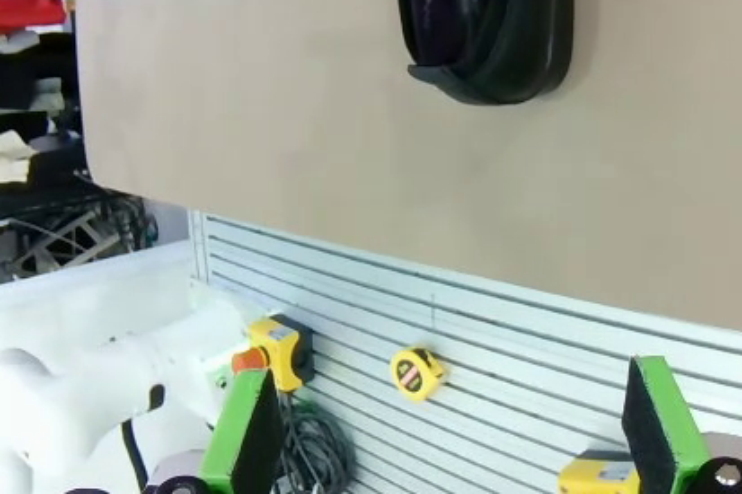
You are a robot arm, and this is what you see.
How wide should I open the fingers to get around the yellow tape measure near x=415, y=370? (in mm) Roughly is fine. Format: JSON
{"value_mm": 61}
